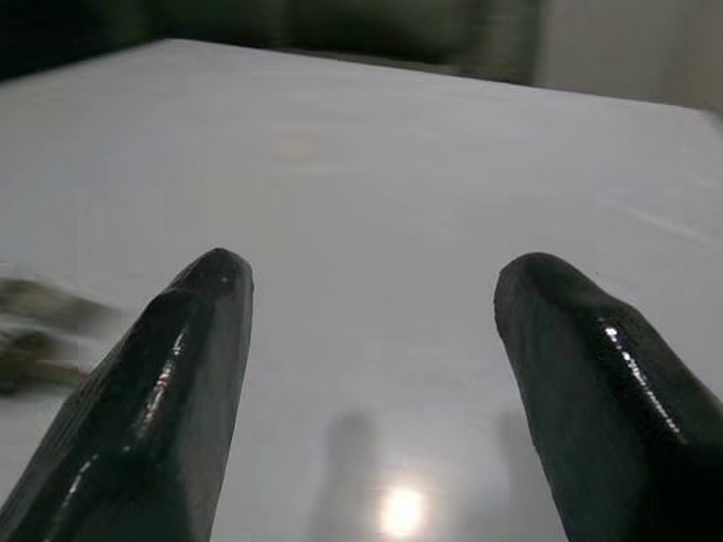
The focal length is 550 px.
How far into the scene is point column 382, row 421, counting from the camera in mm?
209 millimetres or so.
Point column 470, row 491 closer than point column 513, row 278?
nope
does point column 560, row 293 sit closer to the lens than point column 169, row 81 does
yep
